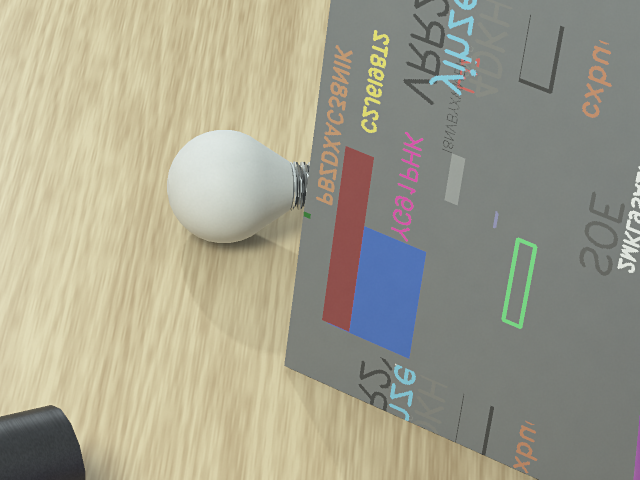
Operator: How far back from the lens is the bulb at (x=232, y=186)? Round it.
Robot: 72 centimetres
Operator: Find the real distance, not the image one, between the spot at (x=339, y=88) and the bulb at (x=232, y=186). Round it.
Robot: 8 centimetres
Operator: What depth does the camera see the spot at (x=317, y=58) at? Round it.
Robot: 83 centimetres
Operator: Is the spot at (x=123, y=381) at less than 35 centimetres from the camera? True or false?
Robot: false
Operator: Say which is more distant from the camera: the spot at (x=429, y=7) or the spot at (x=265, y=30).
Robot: the spot at (x=265, y=30)
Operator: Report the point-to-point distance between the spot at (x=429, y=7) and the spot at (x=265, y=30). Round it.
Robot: 23 centimetres
